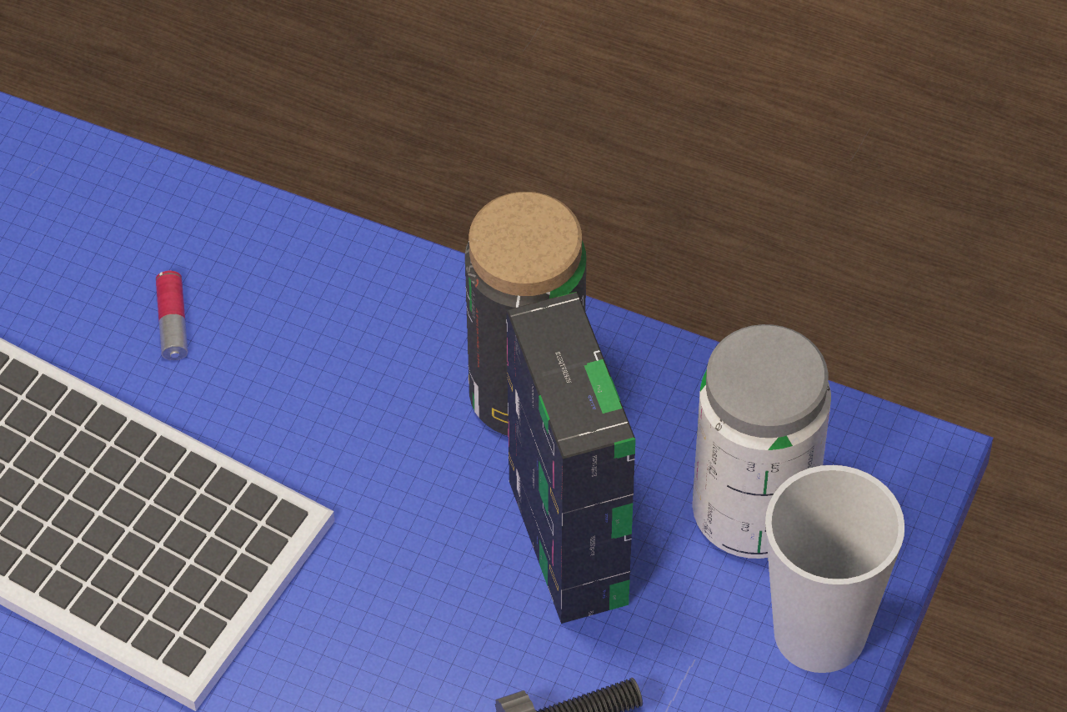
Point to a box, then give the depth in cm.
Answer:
[569,456], 165.0 cm

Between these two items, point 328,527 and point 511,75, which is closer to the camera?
point 328,527

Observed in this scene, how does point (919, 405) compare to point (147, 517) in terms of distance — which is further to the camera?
point (919, 405)

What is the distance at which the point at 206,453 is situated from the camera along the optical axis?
182.4 cm

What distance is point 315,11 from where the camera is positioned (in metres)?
2.876

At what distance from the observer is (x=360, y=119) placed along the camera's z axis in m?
2.813

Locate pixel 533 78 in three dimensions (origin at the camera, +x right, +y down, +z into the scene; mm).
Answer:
(0, -226, 2836)

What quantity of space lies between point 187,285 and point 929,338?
93.6cm

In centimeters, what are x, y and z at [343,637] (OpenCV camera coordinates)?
(-9.8, 14.4, 177.9)

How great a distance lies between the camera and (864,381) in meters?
2.672

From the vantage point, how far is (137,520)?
1798 millimetres

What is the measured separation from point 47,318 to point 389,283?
0.187 m

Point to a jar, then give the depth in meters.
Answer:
(756,431), 1.702 meters

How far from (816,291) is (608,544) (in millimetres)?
1016

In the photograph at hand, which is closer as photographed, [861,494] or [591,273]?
[861,494]

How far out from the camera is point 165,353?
73.47 inches

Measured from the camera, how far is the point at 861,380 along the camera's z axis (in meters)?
2.672

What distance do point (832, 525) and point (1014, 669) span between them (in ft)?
2.715

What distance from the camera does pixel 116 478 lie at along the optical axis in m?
1.812
